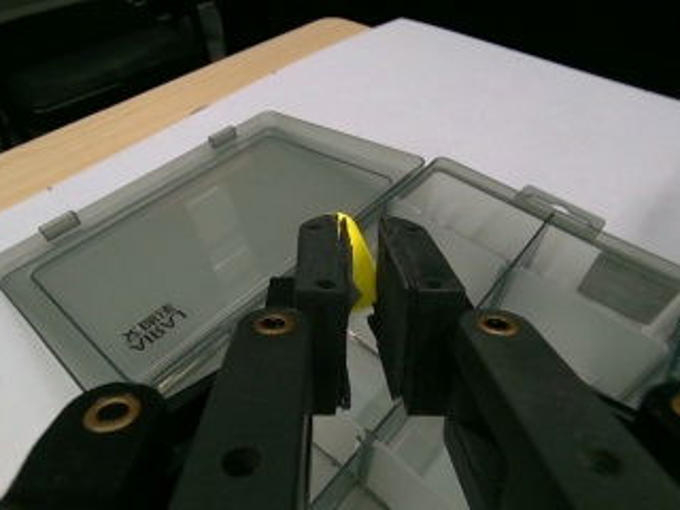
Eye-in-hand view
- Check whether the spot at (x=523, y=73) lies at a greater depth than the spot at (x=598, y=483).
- Yes.
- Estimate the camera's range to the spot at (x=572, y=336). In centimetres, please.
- Approx. 19.4 cm.
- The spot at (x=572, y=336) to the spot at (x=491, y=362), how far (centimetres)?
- Approx. 15.1 cm.
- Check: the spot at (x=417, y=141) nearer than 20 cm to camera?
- No.
